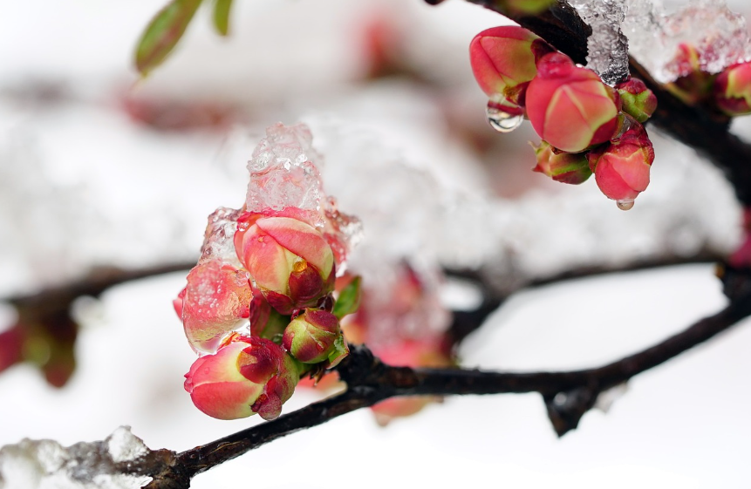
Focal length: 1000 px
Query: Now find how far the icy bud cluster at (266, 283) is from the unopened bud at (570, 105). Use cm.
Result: roughly 4.3 centimeters
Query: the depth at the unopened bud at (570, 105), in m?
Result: roughly 0.116 meters
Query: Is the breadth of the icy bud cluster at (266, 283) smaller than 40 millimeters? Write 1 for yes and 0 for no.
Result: 1
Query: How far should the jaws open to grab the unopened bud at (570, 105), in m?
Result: roughly 0.012 meters
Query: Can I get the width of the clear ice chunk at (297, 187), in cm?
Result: roughly 1.1 centimeters
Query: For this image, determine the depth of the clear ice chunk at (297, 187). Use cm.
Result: roughly 13.0 centimeters
